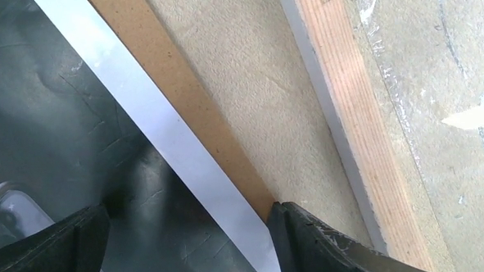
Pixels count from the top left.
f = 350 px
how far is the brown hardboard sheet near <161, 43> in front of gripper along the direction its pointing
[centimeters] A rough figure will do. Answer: Looks like 4 cm.
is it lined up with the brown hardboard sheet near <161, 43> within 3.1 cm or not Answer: No
